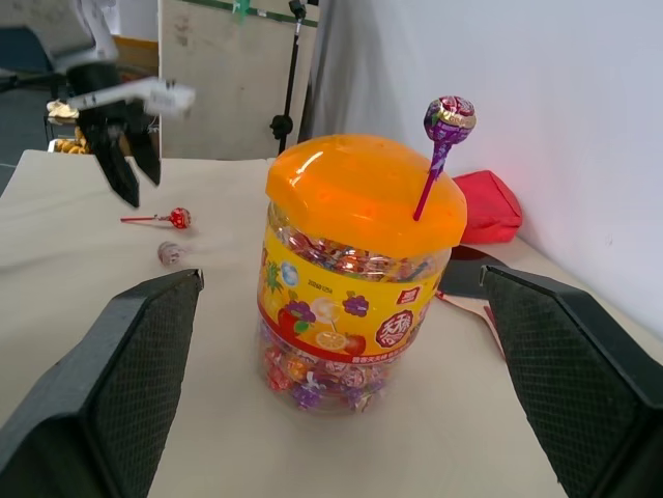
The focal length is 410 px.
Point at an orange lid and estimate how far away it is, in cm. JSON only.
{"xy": [348, 189], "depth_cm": 25.5}
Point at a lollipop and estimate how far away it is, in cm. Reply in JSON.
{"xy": [450, 119], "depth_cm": 21.4}
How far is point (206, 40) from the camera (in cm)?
111.9
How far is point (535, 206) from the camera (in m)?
0.710
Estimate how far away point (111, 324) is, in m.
0.069
